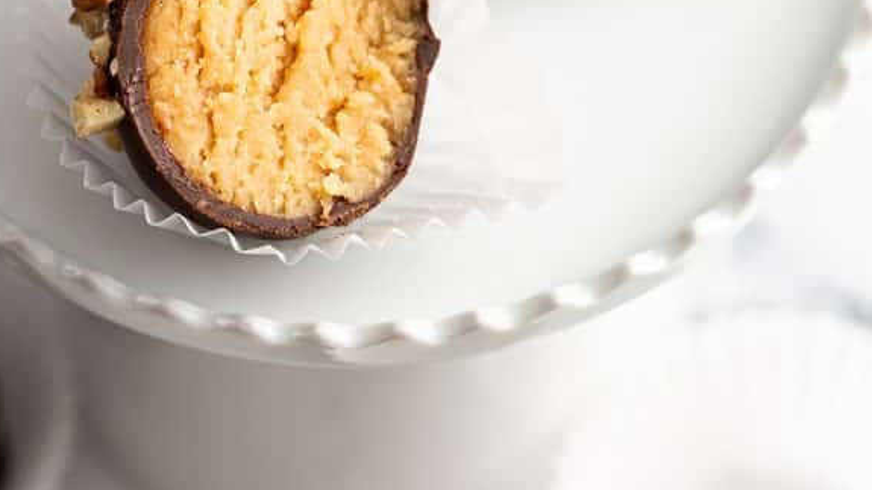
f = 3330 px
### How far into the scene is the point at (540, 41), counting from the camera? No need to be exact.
Its depth is about 33cm.

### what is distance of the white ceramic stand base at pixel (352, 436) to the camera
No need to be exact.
I'd estimate 37cm.

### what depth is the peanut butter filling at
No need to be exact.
Maybe 32cm.

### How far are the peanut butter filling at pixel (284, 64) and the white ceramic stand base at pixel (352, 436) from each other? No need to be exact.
Somewhere around 7cm.

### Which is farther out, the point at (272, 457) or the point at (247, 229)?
The point at (272, 457) is further.

